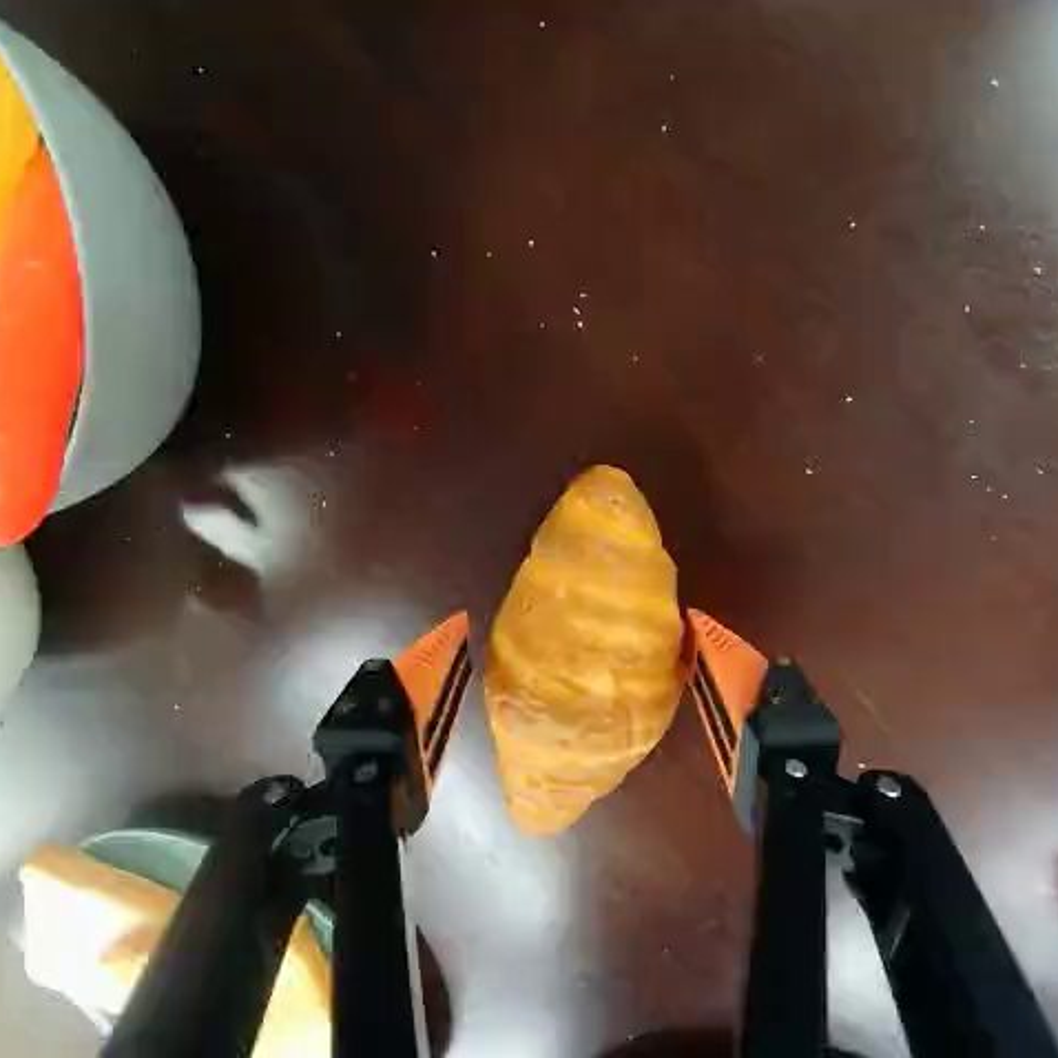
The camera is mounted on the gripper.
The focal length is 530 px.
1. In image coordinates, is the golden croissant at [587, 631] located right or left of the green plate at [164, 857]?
right
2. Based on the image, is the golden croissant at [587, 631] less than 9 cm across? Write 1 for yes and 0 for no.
1
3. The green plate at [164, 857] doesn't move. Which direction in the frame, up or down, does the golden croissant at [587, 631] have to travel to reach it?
down
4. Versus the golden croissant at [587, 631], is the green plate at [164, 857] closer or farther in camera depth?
farther
